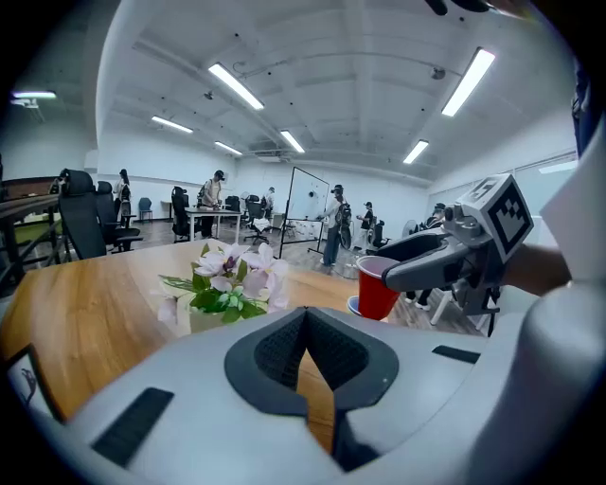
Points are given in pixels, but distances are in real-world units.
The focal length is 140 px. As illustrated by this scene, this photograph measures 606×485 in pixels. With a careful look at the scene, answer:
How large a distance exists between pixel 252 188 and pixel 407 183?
20.074ft

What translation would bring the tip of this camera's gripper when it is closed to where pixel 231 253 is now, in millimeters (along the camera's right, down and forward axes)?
(-119, -31, 95)

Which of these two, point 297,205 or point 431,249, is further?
point 297,205

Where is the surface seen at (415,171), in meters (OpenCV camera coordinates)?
(3.815, -2.310, 3.925)

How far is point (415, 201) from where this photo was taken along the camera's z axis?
427.2 centimetres

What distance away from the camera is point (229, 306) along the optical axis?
16.3 centimetres

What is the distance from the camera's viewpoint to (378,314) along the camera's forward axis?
0.542ft

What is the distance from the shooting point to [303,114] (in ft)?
10.511

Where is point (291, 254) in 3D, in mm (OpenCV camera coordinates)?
(-306, 362, 3350)

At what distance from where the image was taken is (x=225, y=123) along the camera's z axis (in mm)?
3537

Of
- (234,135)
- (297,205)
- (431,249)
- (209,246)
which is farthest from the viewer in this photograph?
(234,135)

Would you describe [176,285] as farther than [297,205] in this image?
No

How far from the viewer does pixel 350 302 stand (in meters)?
0.291

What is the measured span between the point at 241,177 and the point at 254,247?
4228mm

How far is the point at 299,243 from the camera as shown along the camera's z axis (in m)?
4.369

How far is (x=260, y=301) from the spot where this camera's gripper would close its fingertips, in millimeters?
113

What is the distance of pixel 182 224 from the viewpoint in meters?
2.054

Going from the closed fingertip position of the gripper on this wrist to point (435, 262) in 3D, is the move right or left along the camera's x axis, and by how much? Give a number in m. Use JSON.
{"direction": "right", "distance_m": 0.119}

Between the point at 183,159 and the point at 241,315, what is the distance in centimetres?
629.9

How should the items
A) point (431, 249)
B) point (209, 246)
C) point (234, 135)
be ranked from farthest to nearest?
point (234, 135), point (209, 246), point (431, 249)

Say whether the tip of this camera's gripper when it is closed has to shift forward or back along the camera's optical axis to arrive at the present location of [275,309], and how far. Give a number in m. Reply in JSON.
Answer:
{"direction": "forward", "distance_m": 0.074}

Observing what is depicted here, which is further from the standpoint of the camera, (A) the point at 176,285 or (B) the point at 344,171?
(B) the point at 344,171

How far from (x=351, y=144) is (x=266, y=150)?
3.171 m

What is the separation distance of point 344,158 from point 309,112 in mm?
2083

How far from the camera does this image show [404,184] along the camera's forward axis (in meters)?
4.361

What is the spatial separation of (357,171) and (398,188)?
63.10 inches

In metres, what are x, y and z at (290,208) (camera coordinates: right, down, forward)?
(-0.242, -0.527, 2.452)
